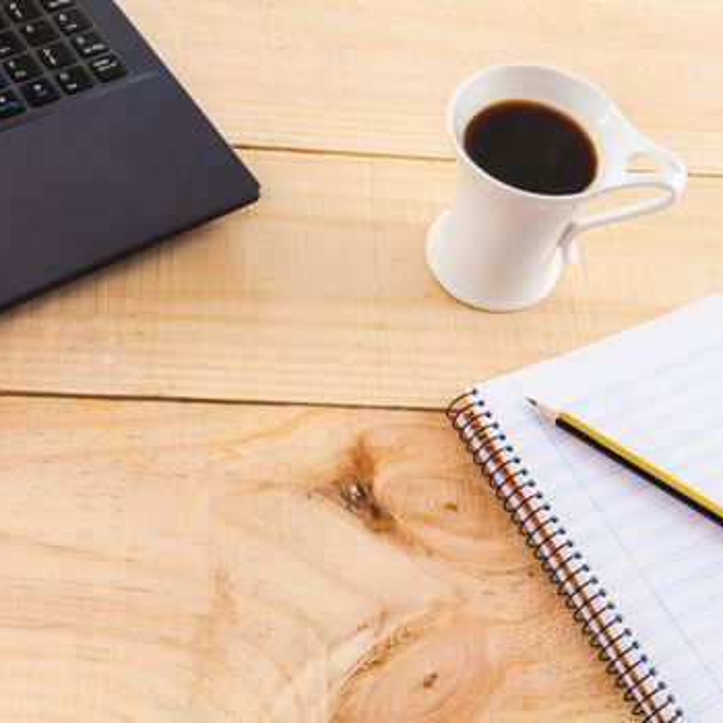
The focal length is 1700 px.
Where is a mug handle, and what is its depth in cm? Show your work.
Pixel: (631, 180)
Edge pixels: (564, 250), (676, 155)
Apparent size = √((676 − 564)² + (250 − 155)²) = 147 px
Real size ≈ 6.0 cm
Distance from the camera = focal length × real size ÷ apparent size = 1700 × 6.0 ÷ 147 = 69.4 cm
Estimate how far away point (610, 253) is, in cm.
79.3
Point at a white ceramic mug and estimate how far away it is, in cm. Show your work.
Pixel: (529, 224)
Edge pixels: (451, 294), (612, 104)
Apparent size = √((612 − 451)² + (294 − 104)²) = 249 px
Real size ≈ 10.7 cm
Distance from the camera = focal length × real size ÷ apparent size = 1700 × 10.7 ÷ 249 = 73.1 cm
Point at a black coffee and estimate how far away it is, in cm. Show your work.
Pixel: (531, 147)
Edge pixels: (467, 127), (595, 170)
Apparent size = √((595 − 467)² + (170 − 127)²) = 135 px
Real size ≈ 5.7 cm
Distance from the camera = focal length × real size ÷ apparent size = 1700 × 5.7 ÷ 135 = 71.8 cm
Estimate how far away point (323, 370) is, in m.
0.741
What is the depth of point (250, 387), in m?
0.733
